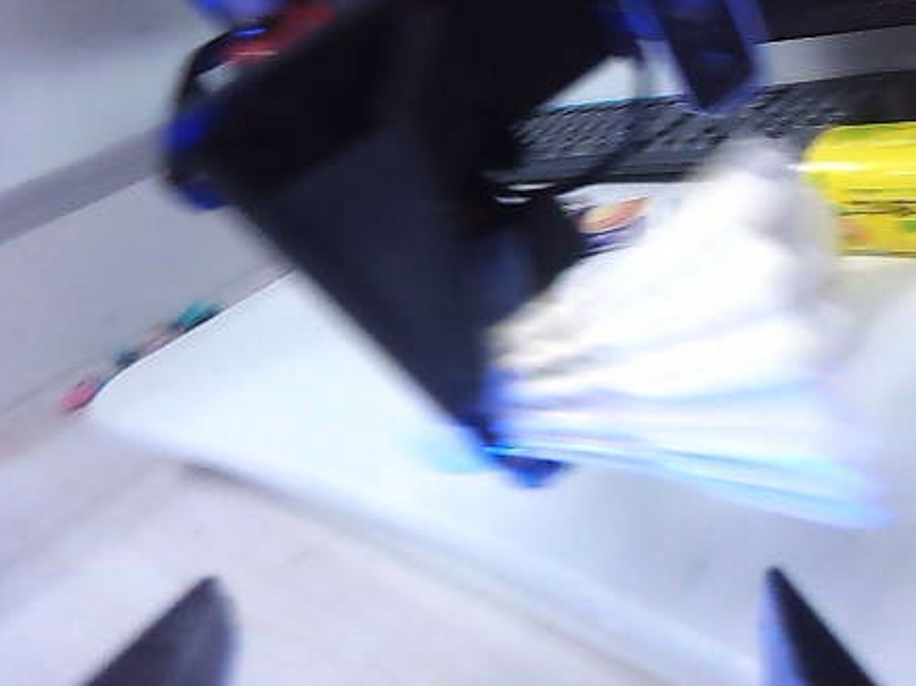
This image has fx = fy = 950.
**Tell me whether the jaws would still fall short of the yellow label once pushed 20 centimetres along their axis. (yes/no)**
yes

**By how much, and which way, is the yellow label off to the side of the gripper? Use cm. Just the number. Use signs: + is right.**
+14.6

